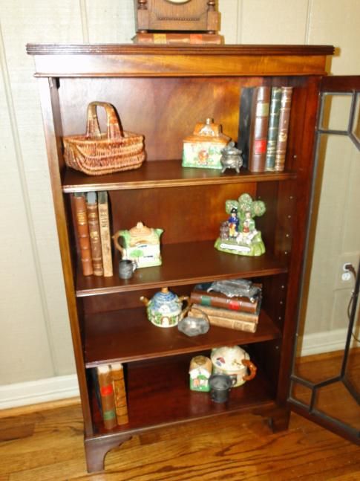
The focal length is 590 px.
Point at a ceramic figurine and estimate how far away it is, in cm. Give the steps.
Location: (242, 227)
Edges: (237, 254), (246, 193)
Size in the image = sqrt((246 - 237)^2 + (254 - 193)^2) = 62 px
Physical size: about 19.6 cm
Distance from the camera = focal length * physical size / size in the image = 590 * 19.6 / 62 = 186.5 cm
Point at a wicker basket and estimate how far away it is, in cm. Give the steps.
Location: (104, 146)
Edges: (64, 145), (143, 146)
Size in the image = sqrt((143 - 64)^2 + (146 - 145)^2) = 79 px
Physical size: about 22.1 cm
Distance from the camera = focal length * physical size / size in the image = 590 * 22.1 / 79 = 165.1 cm
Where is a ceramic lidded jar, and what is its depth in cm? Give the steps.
Location: (205, 146)
Edges: (192, 166), (217, 123)
Size in the image = sqrt((217 - 192)^2 + (166 - 123)^2) = 50 px
Physical size: about 14.8 cm
Distance from the camera = focal length * physical size / size in the image = 590 * 14.8 / 50 = 174.6 cm
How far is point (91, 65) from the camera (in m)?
1.47
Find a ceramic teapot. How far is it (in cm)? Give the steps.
Location: (140, 245)
Edges: (115, 233), (160, 255)
Size in the image = sqrt((160 - 115)^2 + (255 - 233)^2) = 50 px
Physical size: about 15.3 cm
Distance from the camera = focal length * physical size / size in the image = 590 * 15.3 / 50 = 180.5 cm
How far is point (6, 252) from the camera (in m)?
1.93
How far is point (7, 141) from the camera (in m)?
1.80
